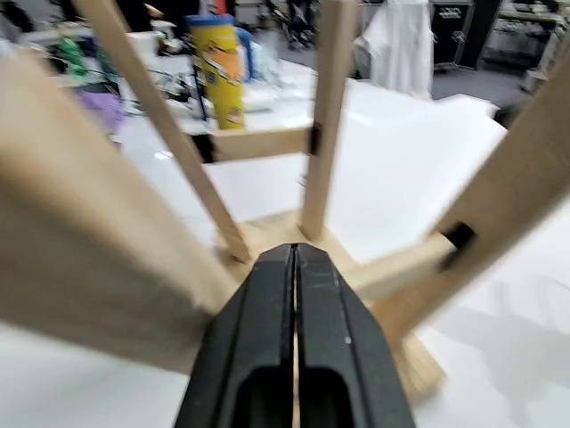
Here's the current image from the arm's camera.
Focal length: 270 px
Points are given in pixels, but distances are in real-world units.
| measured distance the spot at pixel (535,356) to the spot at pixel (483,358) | 0.047 m. |
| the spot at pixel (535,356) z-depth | 0.232 m. |
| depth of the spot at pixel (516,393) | 0.211 m. |
